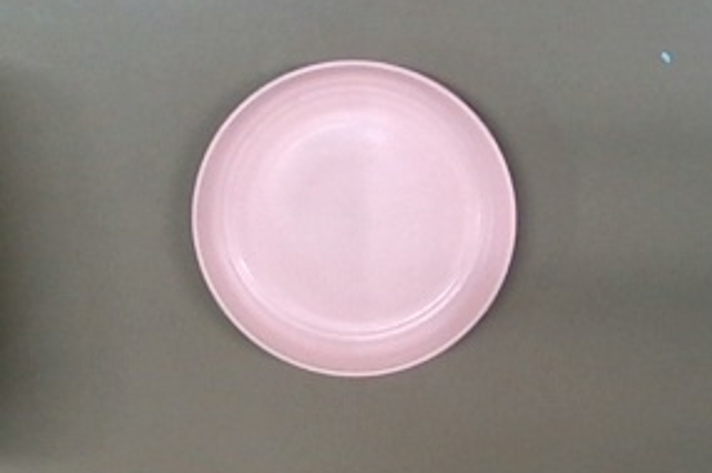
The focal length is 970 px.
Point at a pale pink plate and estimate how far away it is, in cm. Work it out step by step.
Position in the image: (354, 217)
Edges: (192, 219), (516, 219)
Span in the image = 516 - 192 = 324 px
Physical span: about 20.1 cm
Distance from the camera = focal length * physical span / span in the image = 970 * 20.1 / 324 = 60.2 cm
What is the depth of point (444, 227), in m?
0.61
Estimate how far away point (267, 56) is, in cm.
59.7
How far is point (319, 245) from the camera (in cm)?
61.6
